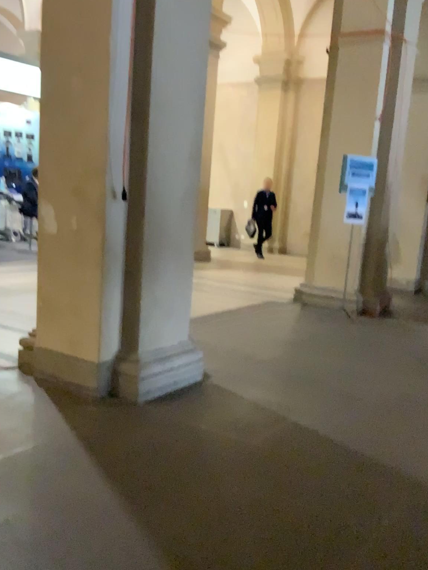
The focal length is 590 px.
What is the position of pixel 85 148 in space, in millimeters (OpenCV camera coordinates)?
(-750, -795, 3495)

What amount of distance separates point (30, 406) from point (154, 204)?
4.63 feet

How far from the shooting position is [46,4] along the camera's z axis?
11.6 feet

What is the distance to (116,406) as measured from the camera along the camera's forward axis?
3.49 meters

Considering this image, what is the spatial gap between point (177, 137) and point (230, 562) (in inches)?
97.8

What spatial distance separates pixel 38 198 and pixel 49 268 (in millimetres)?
441

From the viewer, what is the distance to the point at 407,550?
7.25 feet

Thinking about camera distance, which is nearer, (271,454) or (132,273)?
(271,454)

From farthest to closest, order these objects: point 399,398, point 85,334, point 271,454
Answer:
point 399,398, point 85,334, point 271,454

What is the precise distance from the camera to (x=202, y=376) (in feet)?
13.7

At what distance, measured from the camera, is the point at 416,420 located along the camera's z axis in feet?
11.9

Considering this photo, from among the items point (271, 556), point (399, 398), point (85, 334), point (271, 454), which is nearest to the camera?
point (271, 556)

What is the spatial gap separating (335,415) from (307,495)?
1.10m

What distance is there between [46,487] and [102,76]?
2255 millimetres

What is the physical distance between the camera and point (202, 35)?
378cm

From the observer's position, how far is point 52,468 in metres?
2.65

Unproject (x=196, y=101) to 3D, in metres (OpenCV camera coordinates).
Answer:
(-0.11, -1.13, 3.70)

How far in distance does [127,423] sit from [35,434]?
0.50 metres

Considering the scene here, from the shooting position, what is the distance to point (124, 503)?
93.8 inches

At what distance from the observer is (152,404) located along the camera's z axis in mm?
3592

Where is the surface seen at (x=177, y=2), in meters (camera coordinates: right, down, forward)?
(-0.21, -1.65, 3.52)
